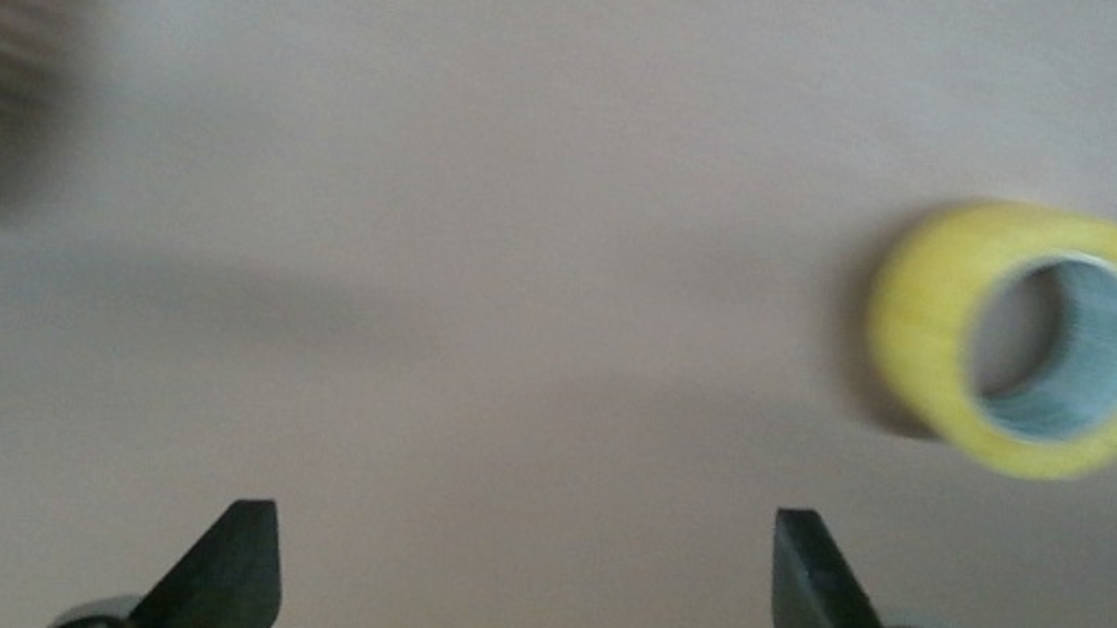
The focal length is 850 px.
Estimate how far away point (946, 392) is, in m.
0.335
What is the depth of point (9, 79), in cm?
32.8
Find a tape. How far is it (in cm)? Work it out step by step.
Position in the image: (1107, 383)
Endpoints: (1000, 470), (1053, 212)
Size in the image = sqrt((1053 - 1000)**2 + (470 - 212)**2) = 263 px
Physical size ~ 10.7 cm
Distance from the camera = focal length * physical size / size in the image = 850 * 10.7 / 263 = 34.6 cm
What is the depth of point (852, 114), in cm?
35.6
